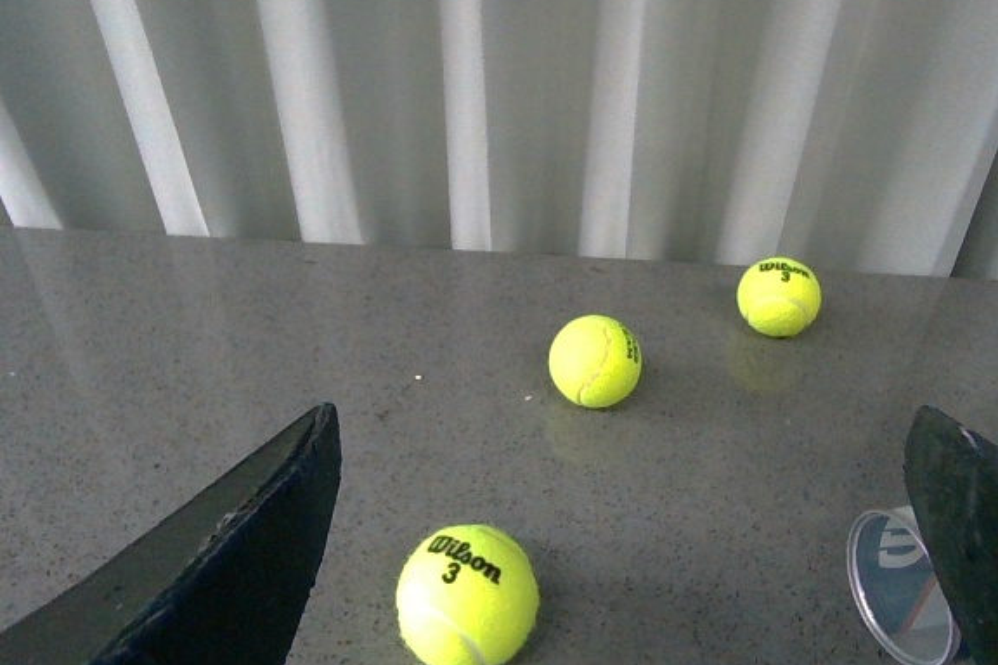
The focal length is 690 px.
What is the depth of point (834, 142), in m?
0.654
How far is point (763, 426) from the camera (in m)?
0.503
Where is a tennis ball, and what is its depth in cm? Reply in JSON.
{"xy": [468, 591], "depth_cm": 31.2}
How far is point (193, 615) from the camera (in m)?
0.065
